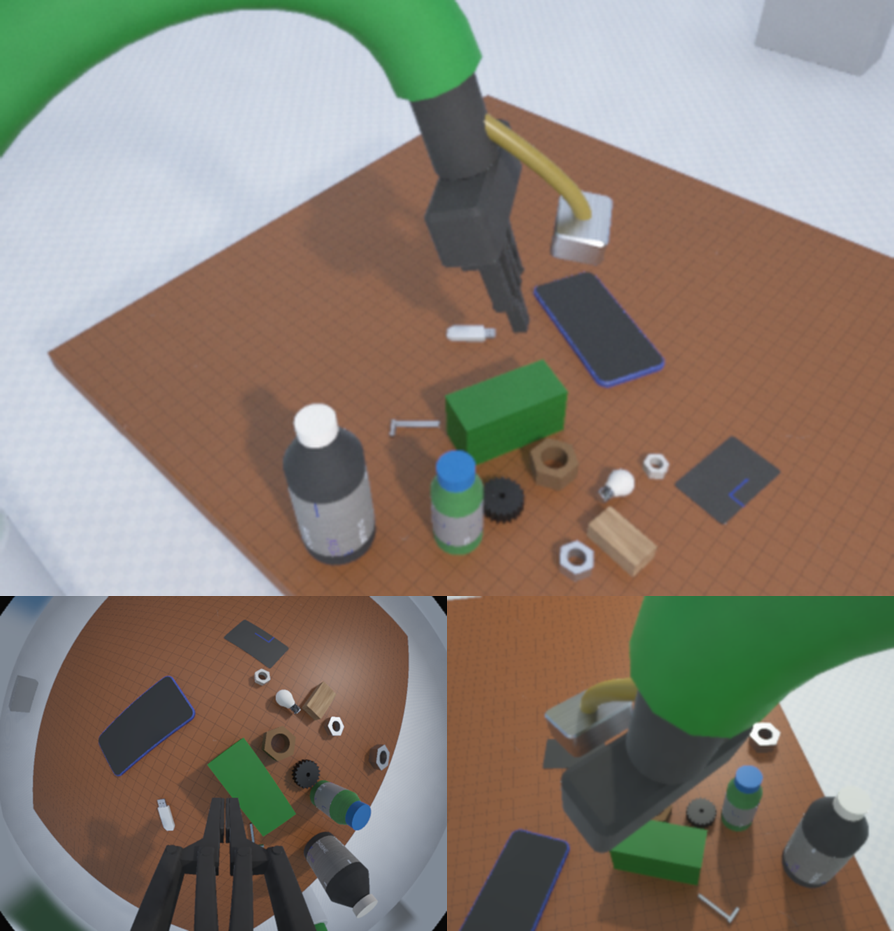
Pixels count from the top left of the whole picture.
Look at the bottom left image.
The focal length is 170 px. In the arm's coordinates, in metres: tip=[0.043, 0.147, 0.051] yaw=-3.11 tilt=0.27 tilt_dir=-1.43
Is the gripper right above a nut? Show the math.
Nut: at (287, 740)
Going straight down, the gripper lands at: (227, 784)
Offset right in the picture ≈ 0.076 m
Offset up in the picture ≈ 0.046 m
Picture right, in the arm's axes = (cos(yaw), sin(yaw)) = (cos(-3.11), sin(-3.11)) = (-1.000, -0.032)
Picture up, in the arm's axes = (-sin(yaw), cos(yaw)) = (0.032, -1.000)
Move = offset right · picture right + offset up · picture up = 0.076 · (-1.000, -0.032) + 0.046 · (0.032, -1.000) = (-0.075, -0.048) m
Target = tip + move = (0.043, 0.147) + (-0.075, -0.048) = (-0.032, 0.099) m
Distance to move = √((-0.075)² + (-0.048)²) = 0.089 m
Lined up (within 0.02 m)? 0.089 ≥ 0.02, so no
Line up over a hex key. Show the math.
Hex key: at (253, 834)
Going straight down, the gripper lands at: (227, 784)
Offset right in the picture ≈ 0.038 m
Offset up in the picture ≈ -0.089 m
Picture right, in the arm's axes = (cos(yaw), sin(yaw)) = (cos(-3.11), sin(-3.11)) = (-1.000, -0.032)
Picture up, in the arm's axes = (-sin(yaw), cos(yaw)) = (0.032, -1.000)
Move = offset right · picture right + offset up · picture up = 0.038 · (-1.000, -0.032) + (-0.089) · (0.032, -1.000) = (-0.041, 0.088) m
Target = tip + move = (0.043, 0.147) + (-0.041, 0.088) = (0.002, 0.235) m
Distance to move = √((-0.041)² + 0.088²) = 0.097 m
Already lined up (within 0.02 m)? 0.097 ≥ 0.02, so no
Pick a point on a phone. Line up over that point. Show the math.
Phone: at (145, 724)
Going straight down, the gripper lands at: (227, 784)
Offset right in the picture ≈ -0.115 m
Offset up in the picture ≈ 0.069 m
Picture right, in the arm's axes = (cos(yaw), sin(yaw)) = (cos(-3.11), sin(-3.11)) = (-1.000, -0.032)
Picture up, in the arm's axes = (-sin(yaw), cos(yaw)) = (0.032, -1.000)
Move = offset right · picture right + offset up · picture up = -0.115 · (-1.000, -0.032) + 0.069 · (0.032, -1.000) = (0.117, -0.065) m
Target = tip + move = (0.043, 0.147) + (0.117, -0.065) = (0.160, 0.082) m
Distance to move = √(0.117² + (-0.065)²) = 0.134 m
Already lined up (within 0.02 m)? 0.134 ≥ 0.02, so no
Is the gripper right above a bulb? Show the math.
Bulb: at (287, 701)
Going straight down, the gripper lands at: (227, 784)
Offset right in the picture ≈ 0.074 m
Offset up in the picture ≈ 0.097 m
Picture right, in the arm's axes = (cos(yaw), sin(yaw)) = (cos(-3.11), sin(-3.11)) = (-1.000, -0.032)
Picture up, in the arm's axes = (-sin(yaw), cos(yaw)) = (0.032, -1.000)
Move = offset right · picture right + offset up · picture up = 0.074 · (-1.000, -0.032) + 0.097 · (0.032, -1.000) = (-0.071, -0.099) m
Target = tip + move = (0.043, 0.147) + (-0.071, -0.099) = (-0.028, 0.048) m
Distance to move = √((-0.071)² + (-0.099)²) = 0.122 m
Lined up (within 0.02 m)? 0.122 ≥ 0.02, so no
